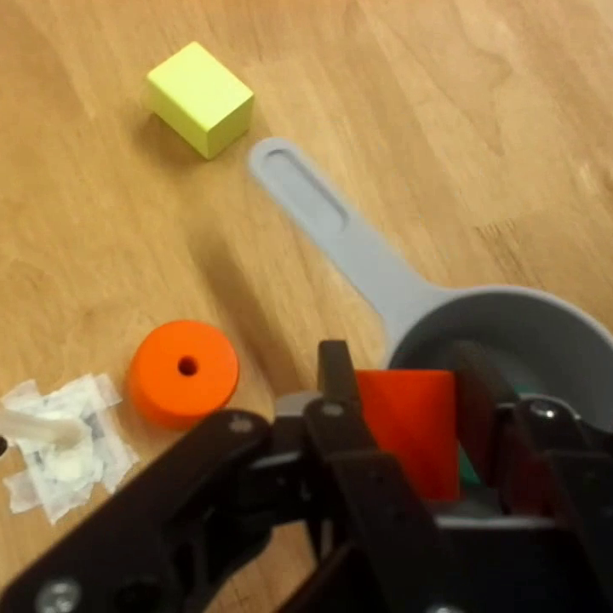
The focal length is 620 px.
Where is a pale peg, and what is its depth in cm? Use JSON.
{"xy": [10, 423], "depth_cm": 16.3}
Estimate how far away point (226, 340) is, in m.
0.226
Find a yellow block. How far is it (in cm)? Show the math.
Pixel: (199, 93)
Opposite edges: (160, 63), (241, 136)
Size in the image = sqrt((241 - 160)^2 + (136 - 63)^2) = 109 px
Physical size: about 4.4 cm
Depth = focal length * physical size / size in the image = 620 * 4.4 / 109 = 25.0 cm
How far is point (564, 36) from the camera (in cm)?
35.6
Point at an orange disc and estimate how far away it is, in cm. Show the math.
Pixel: (180, 386)
Opposite edges: (132, 404), (230, 341)
Size in the image = sqrt((230 - 132)^2 + (404 - 341)^2) = 117 px
Physical size: about 4.1 cm
Depth = focal length * physical size / size in the image = 620 * 4.1 / 117 = 21.7 cm
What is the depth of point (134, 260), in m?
0.249
